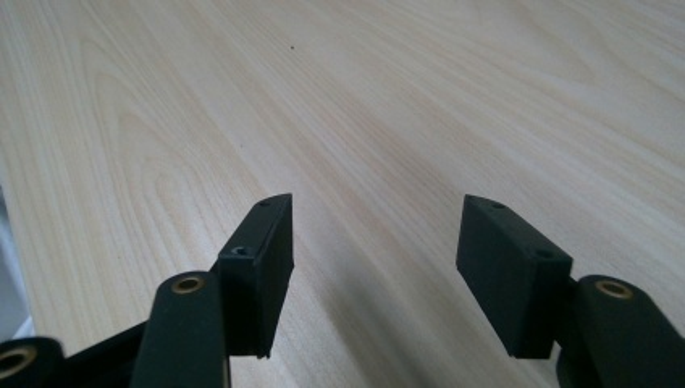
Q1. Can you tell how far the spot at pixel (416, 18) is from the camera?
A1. 17.5 cm

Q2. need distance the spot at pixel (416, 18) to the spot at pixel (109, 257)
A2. 18.0 cm

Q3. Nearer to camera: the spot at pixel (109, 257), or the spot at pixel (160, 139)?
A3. the spot at pixel (109, 257)

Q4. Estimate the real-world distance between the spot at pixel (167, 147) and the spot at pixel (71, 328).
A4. 8.4 cm

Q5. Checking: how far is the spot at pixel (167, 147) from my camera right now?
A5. 16.8 cm

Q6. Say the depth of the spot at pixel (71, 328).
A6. 13.6 cm

